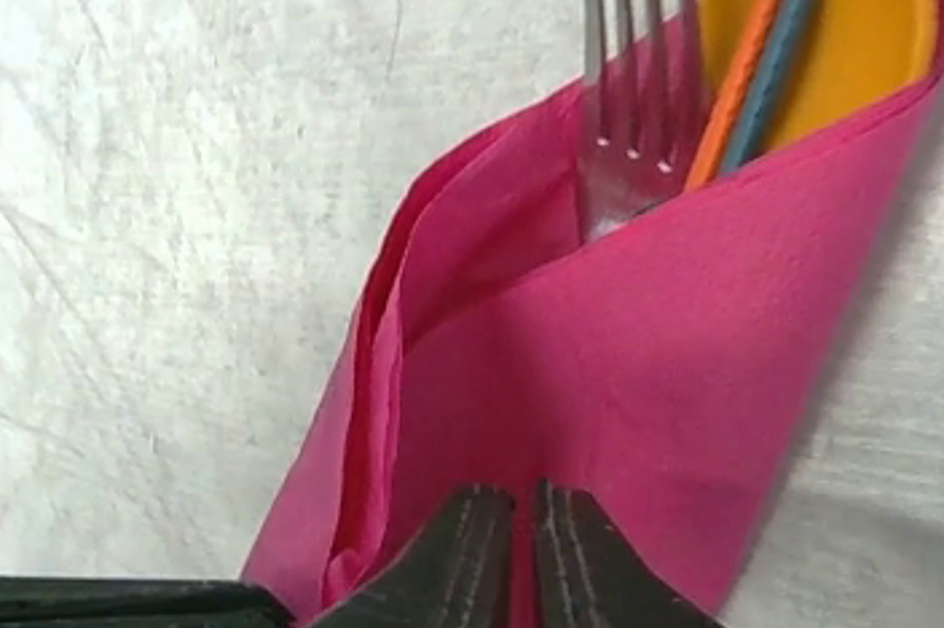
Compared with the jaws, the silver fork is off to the right.
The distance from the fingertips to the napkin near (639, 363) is four centimetres.
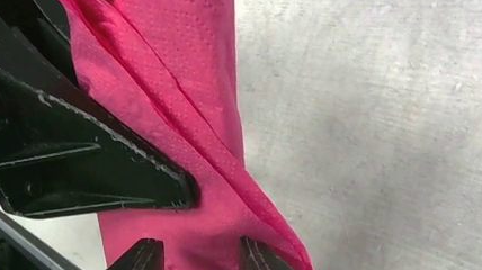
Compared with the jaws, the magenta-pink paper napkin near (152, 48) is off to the left.
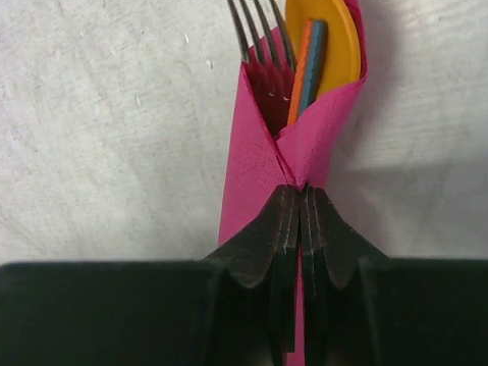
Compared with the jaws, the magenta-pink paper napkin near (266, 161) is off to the left.
